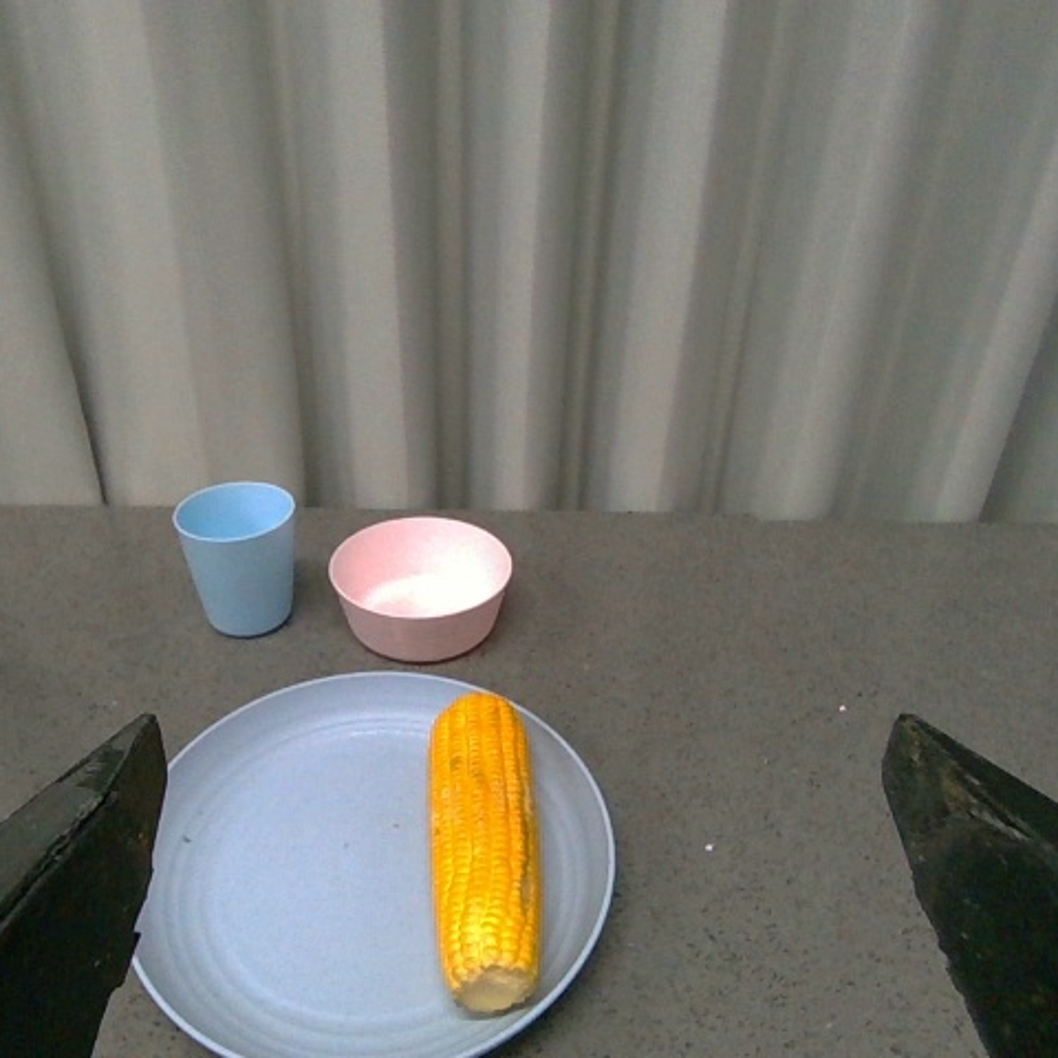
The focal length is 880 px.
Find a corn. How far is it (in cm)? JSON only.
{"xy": [483, 843], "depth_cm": 37.3}
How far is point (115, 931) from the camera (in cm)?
8.7
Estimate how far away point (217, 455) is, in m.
0.716
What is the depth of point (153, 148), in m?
0.590
